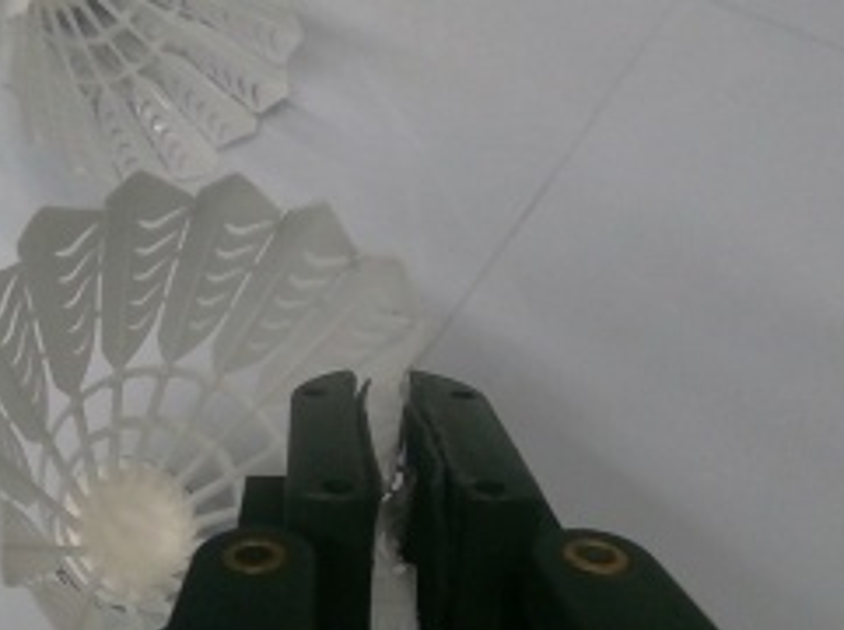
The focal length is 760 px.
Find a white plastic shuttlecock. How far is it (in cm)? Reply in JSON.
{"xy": [145, 78], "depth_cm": 18.5}
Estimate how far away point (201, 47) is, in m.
0.186
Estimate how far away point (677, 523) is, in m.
0.137
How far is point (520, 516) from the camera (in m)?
0.077
